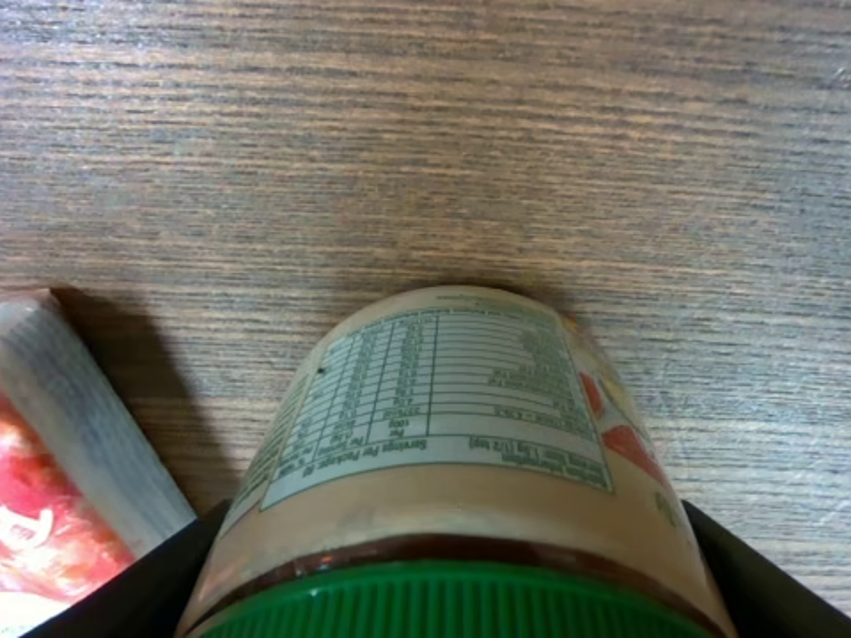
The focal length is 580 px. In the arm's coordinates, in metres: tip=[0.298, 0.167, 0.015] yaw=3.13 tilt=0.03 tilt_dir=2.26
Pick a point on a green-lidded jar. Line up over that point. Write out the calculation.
Green-lidded jar: pixel (456, 511)
Spot straight below the gripper: (454, 427)
Gap right in the picture ≈ 0.000 m
Gap up in the picture ≈ 0.030 m (measured parallel to the ground, though from here the point appears below the landing spot)
Picture right, in the arm's axes = (cos(yaw), sin(yaw)) = (cos(3.13), sin(3.13)) = (-1.000, 0.012)
Picture up, in the arm's axes = (-sin(yaw), cos(yaw)) = (-0.012, -1.000)
Move = gap right × picture right + gap up × picture up = 0.000 × (-1.000, 0.012) + 0.030 × (-0.012, -1.000) = (0.000, -0.030) m
Target = tip + move = (0.298, 0.167) + (0.000, -0.030) = (0.298, 0.137) m
Distance to move = √(0.000² + (-0.030)²) = 0.030 m
Lined up to begin with (within 0.02 m)? 0.030 ≥ 0.02, so no
